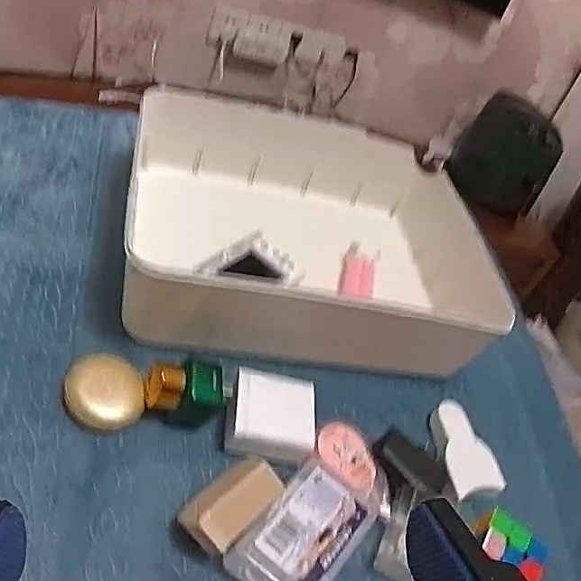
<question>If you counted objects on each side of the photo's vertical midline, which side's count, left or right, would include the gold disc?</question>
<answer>left</answer>
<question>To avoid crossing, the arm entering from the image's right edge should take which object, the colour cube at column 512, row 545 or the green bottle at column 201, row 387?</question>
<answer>the colour cube</answer>
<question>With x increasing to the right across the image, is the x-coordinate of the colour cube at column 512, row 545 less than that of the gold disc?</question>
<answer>no</answer>
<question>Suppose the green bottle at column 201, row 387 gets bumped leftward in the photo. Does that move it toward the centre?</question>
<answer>no</answer>
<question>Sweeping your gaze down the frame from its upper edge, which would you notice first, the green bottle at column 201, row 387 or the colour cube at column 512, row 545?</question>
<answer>the green bottle</answer>
